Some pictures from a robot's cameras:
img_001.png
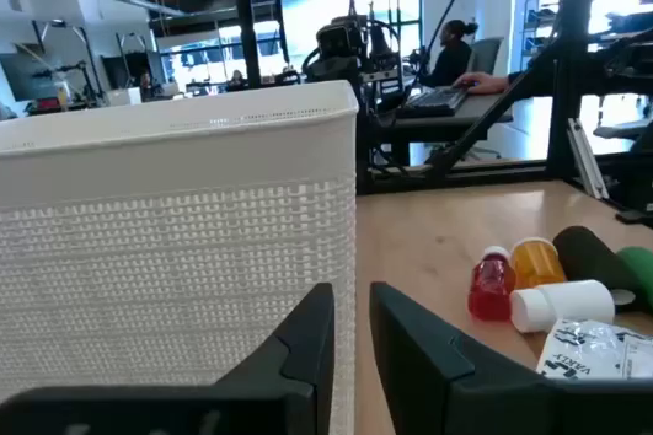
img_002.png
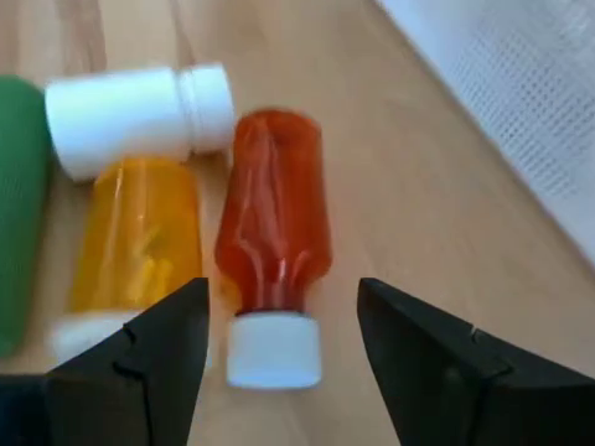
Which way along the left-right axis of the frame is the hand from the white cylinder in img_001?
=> left
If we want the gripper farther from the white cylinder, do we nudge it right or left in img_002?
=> right
